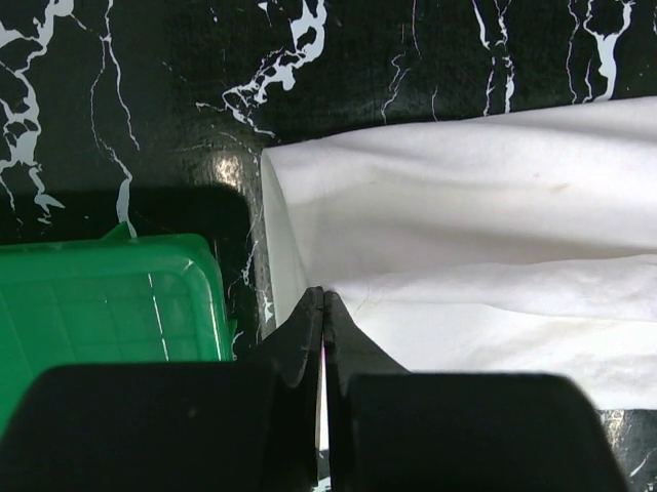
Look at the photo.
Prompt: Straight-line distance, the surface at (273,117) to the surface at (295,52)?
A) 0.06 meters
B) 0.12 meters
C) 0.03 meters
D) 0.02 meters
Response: C)

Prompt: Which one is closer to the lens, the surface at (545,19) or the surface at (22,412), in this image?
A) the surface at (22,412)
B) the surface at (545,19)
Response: A)

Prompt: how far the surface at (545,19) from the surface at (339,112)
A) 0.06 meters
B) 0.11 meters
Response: B)

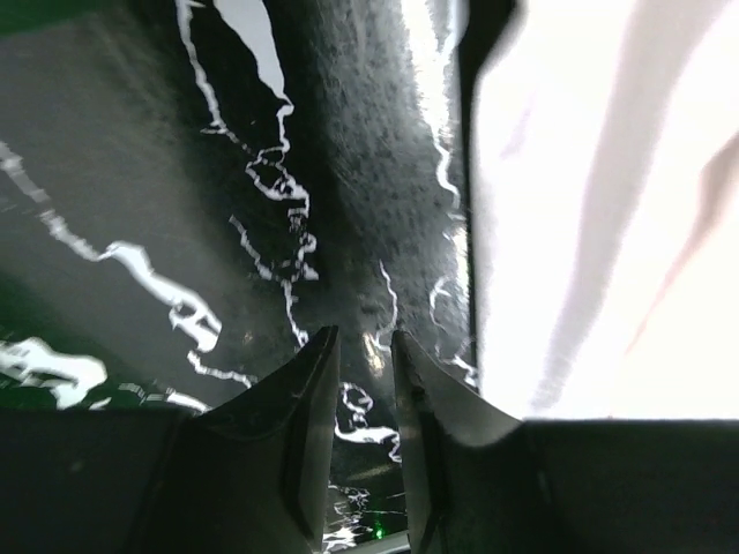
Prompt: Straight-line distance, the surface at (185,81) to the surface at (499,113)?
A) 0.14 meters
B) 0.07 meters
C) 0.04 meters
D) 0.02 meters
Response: B)

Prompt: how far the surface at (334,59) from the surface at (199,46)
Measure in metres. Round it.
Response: 0.03 meters

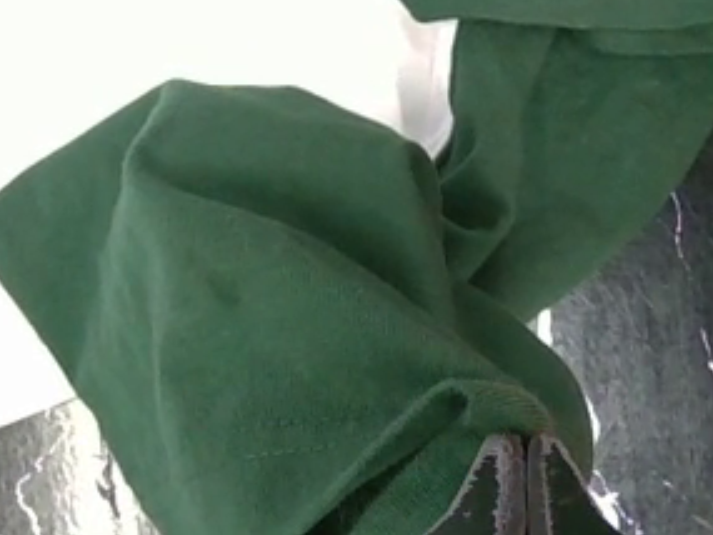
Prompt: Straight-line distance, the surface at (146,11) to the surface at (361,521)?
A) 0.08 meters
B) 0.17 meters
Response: B)

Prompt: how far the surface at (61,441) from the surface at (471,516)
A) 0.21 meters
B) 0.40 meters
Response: A)

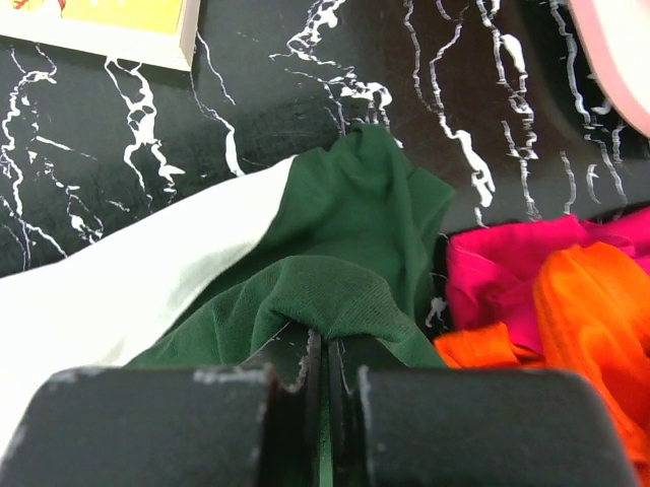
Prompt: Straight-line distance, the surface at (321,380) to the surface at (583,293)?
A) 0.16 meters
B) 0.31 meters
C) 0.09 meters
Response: A)

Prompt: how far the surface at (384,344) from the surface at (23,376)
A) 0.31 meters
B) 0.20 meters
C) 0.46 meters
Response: B)

